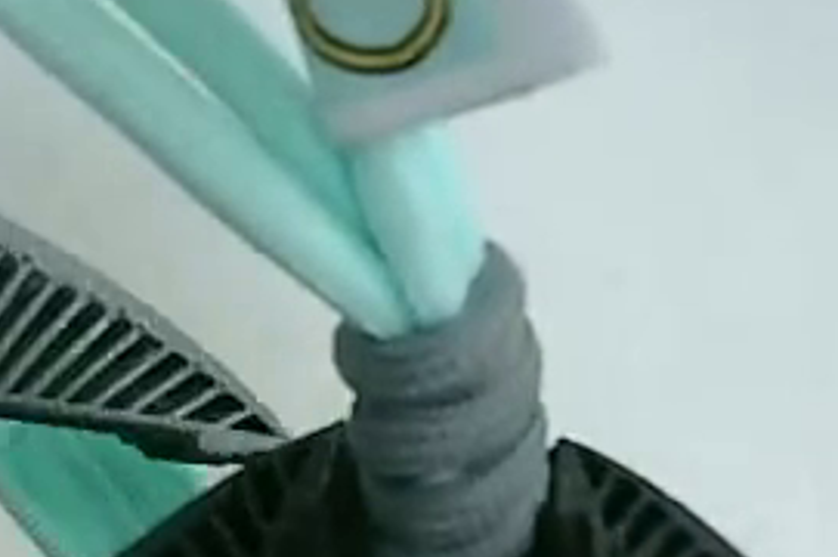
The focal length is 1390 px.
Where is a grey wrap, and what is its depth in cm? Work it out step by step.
Pixel: (449, 440)
Opposite edges: (358, 472), (547, 464)
Size in pixels = √((547 − 358)² + (472 − 464)²) = 189 px
True size ≈ 1.7 cm
Depth = focal length × true size ÷ size in pixels = 1390 × 1.7 ÷ 189 = 12.5 cm
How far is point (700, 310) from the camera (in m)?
0.44
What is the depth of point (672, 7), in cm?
50.0
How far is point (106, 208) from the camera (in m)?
0.43
